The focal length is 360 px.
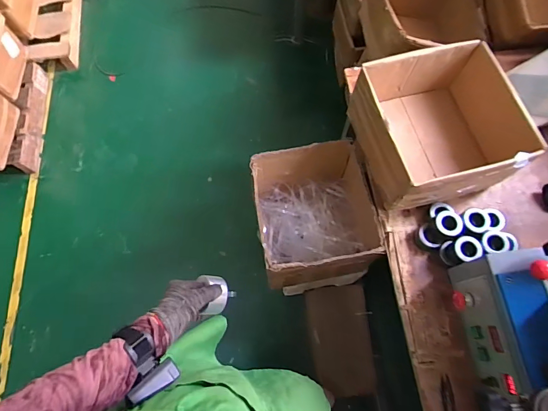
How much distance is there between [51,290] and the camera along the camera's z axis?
1.46 m

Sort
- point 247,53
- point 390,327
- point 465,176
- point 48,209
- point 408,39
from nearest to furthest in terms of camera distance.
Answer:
point 465,176 < point 408,39 < point 390,327 < point 48,209 < point 247,53

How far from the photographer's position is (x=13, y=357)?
136.4 centimetres

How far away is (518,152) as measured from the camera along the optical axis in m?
0.76

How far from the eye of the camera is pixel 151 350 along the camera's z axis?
482mm

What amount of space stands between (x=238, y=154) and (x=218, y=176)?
0.14 meters

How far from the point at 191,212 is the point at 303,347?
68.4 centimetres

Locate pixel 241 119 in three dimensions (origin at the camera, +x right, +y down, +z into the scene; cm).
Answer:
(-15.2, -40.1, 170.0)

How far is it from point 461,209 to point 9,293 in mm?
1644

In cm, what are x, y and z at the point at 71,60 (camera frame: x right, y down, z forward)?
(-98.8, -70.6, 177.2)

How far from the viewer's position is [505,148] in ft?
2.60

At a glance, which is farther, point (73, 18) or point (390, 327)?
point (73, 18)

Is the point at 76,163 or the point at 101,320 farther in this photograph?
the point at 76,163

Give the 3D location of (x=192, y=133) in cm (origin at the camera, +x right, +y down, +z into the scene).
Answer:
(-38.0, -33.7, 170.5)

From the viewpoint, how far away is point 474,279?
0.73 metres

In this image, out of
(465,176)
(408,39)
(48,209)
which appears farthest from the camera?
(48,209)

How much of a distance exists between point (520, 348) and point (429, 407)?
0.24 m

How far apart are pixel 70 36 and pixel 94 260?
1.12 metres

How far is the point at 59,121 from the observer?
171.9 centimetres

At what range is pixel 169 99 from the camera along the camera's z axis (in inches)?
70.99

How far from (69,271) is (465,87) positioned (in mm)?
1551

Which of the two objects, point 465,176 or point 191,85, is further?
point 191,85

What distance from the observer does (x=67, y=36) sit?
5.825 ft
